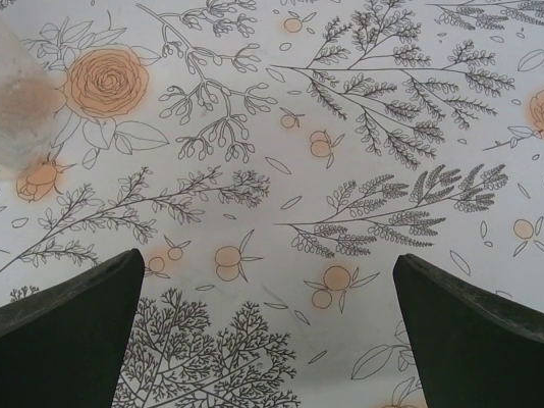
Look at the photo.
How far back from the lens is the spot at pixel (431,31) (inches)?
8.3
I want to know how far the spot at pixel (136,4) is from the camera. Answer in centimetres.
20.7
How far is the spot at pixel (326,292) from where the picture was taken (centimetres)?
17.0
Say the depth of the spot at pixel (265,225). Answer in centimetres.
17.7
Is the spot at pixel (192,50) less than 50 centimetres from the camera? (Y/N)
Y.
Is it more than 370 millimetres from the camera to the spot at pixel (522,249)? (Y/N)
N.
